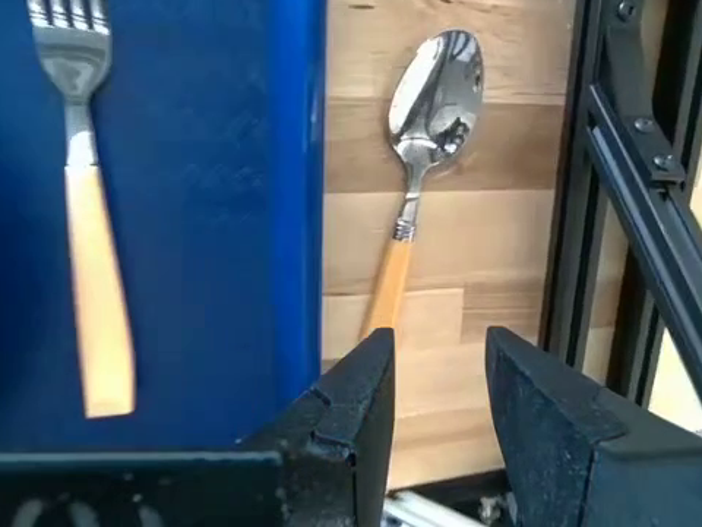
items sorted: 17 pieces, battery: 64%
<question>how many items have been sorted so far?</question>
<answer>17 pieces have been sorted so far.</answer>
<question>Roughly how far is the spoon at (421, 145) from the black metal frame rail at (655, 220) in the actual scene? (in millimetres)</question>
<answer>Looks like 108 millimeters.</answer>
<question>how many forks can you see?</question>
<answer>there is one fork.</answer>
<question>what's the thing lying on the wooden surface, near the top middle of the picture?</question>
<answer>a metal spoon</answer>
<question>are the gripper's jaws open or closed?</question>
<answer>open</answer>
<question>Distance of the spoon at (421, 145) from the lens? (in millimetres)</question>
<answer>About 225 millimeters.</answer>
